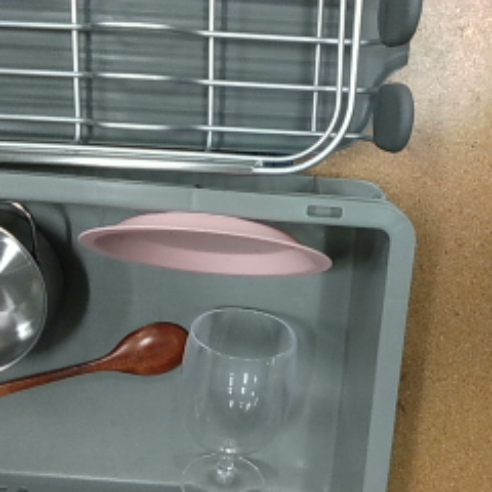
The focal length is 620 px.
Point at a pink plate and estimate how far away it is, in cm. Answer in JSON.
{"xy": [206, 242], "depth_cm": 46.1}
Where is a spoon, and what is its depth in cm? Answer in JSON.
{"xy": [152, 351], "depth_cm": 50.2}
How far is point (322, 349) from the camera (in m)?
0.516
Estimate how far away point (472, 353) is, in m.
0.567
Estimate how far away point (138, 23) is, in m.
0.433
